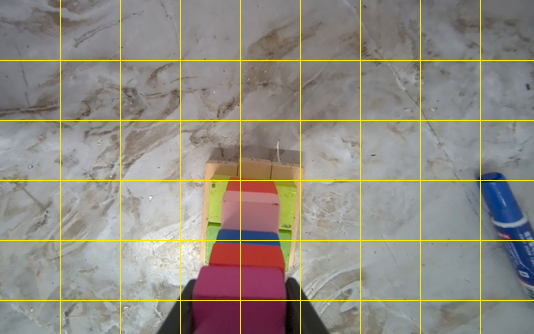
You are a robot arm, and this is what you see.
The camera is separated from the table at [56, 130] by 0.17 metres.
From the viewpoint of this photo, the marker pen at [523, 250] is 0.20 metres away.
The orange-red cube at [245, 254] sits 0.10 metres from the camera.
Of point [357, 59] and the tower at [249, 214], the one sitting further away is point [357, 59].
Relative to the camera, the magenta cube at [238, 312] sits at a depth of 0.08 metres.
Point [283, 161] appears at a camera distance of 0.19 metres.
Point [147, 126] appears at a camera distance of 0.18 metres.
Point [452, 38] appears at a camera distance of 0.18 metres.
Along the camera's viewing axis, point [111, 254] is 0.20 metres out.
